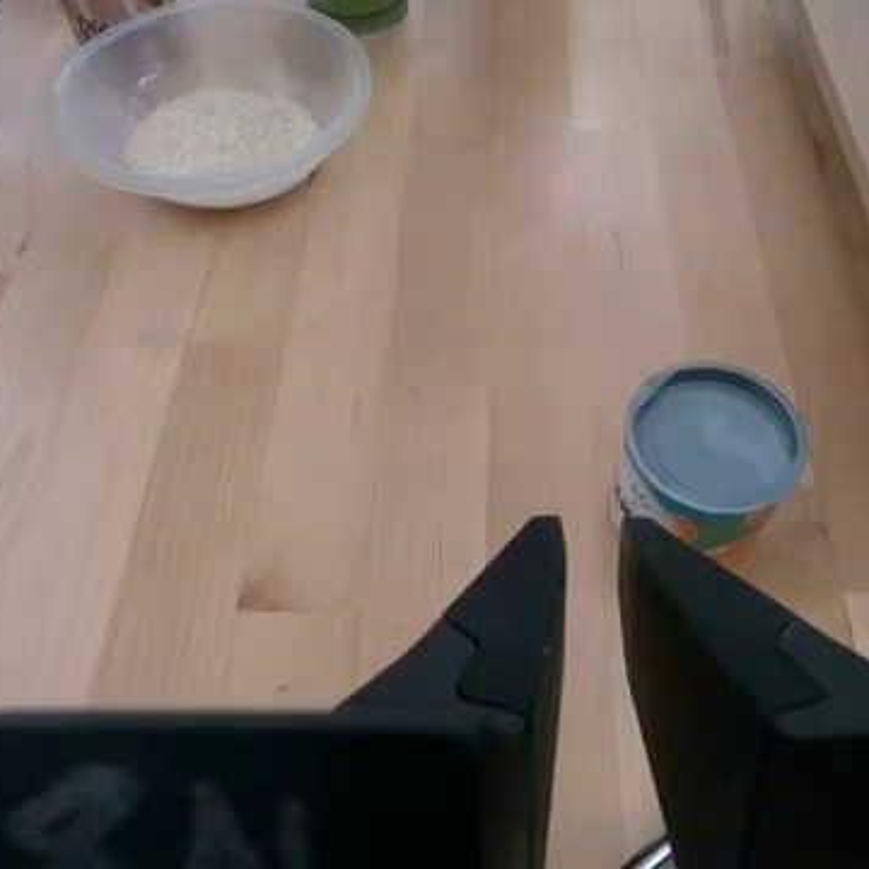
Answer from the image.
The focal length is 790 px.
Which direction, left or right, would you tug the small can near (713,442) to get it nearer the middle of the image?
Left
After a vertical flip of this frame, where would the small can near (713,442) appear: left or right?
Right
